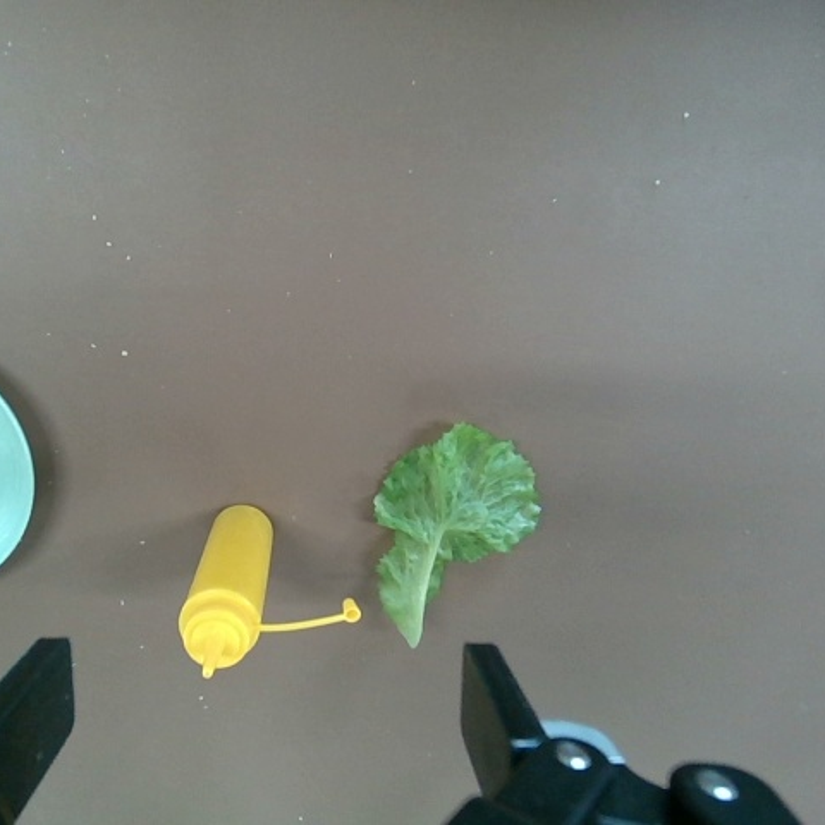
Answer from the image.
<question>How far must I push the gripper forward so the fingertips line up with the yellow squeeze bottle, in inches?</question>
<answer>The yellow squeeze bottle: 7.9 inches.</answer>
<question>How far to go forward till I'm level with the green lettuce leaf, in inches?</question>
<answer>Looks like 12.9 inches.</answer>
